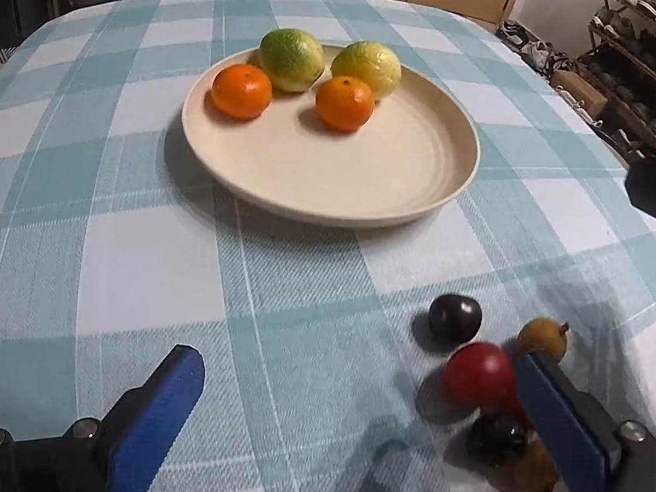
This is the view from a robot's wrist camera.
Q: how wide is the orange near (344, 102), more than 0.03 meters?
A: Yes
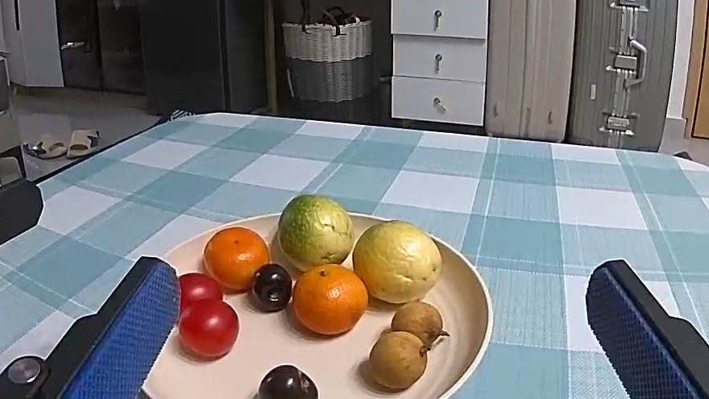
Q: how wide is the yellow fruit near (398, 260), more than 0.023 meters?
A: Yes
